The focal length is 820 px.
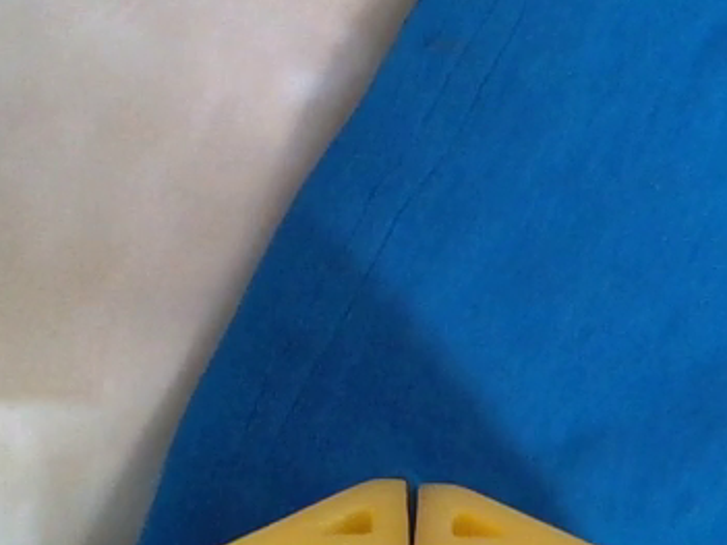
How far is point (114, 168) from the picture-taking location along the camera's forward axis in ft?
0.358

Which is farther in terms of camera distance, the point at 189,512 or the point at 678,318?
the point at 678,318

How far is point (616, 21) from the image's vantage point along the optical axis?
14.5 centimetres

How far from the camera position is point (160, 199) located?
4.45 inches

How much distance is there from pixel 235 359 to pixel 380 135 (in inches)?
1.59

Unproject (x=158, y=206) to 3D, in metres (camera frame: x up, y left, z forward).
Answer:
(0.009, 0.028, 0.113)

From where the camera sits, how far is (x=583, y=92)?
0.477 ft

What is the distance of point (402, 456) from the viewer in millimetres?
145

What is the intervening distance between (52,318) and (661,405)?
12.8cm

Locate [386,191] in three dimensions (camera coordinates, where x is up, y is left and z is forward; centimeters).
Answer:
(1.3, -0.4, 12.8)

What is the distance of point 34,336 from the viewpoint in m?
0.109

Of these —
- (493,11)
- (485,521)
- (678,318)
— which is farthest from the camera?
(678,318)

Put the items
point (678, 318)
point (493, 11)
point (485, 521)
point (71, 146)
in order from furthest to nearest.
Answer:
point (678, 318) → point (493, 11) → point (71, 146) → point (485, 521)

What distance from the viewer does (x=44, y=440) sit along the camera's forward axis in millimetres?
113

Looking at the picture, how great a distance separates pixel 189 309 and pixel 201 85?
0.105ft

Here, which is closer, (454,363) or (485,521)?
(485,521)

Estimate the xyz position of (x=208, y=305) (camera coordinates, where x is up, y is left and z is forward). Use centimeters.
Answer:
(-0.5, 2.2, 12.1)

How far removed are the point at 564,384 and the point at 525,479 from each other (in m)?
0.020

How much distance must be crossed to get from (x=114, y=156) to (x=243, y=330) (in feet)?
0.104

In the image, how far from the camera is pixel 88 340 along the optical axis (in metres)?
0.113

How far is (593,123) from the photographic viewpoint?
149 mm

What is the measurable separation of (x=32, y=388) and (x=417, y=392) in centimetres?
6.2

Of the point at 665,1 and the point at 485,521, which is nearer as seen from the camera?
the point at 485,521
